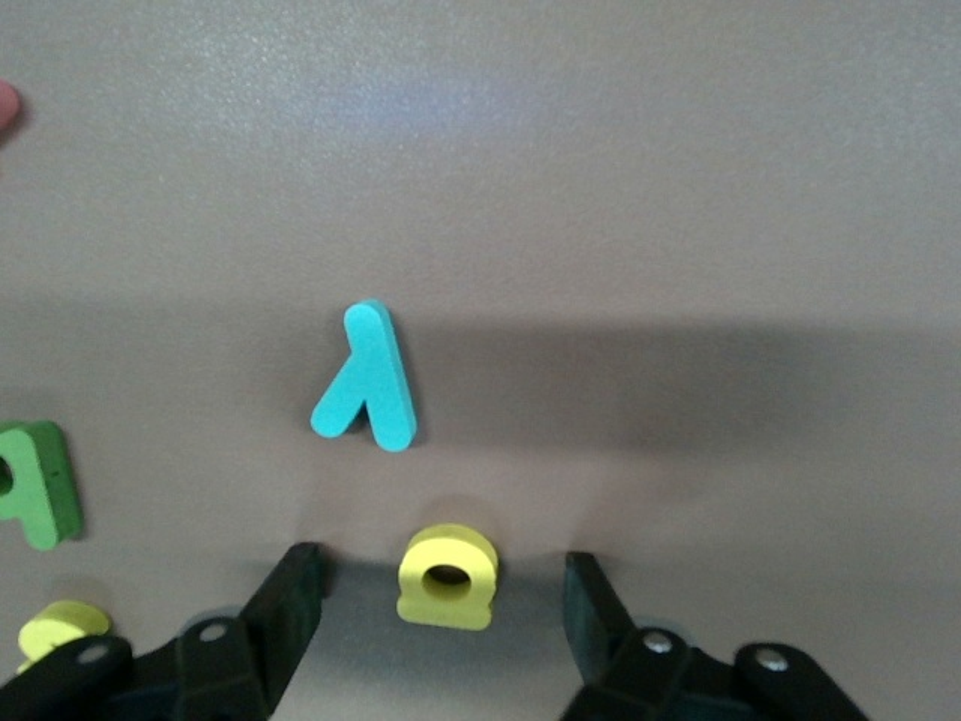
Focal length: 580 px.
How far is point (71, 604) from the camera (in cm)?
15.8
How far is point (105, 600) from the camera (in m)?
0.159
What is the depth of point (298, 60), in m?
0.125
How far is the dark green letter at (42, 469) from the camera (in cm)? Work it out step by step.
True span ≈ 3.3 cm
Edge pixels: (42, 421), (42, 550)
Span in the image = 550 - 421 = 129 px
Depth = focal length × true span / span in the image = 580 × 3.3 / 129 = 14.8 cm
